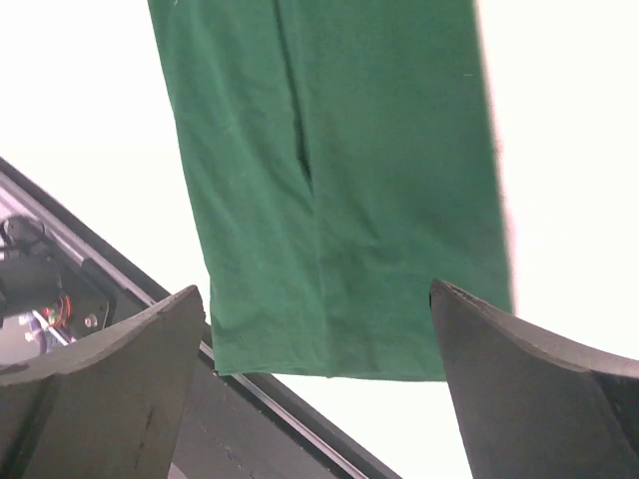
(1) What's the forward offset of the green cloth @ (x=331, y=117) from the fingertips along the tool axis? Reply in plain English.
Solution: That'd be 15.6 cm.
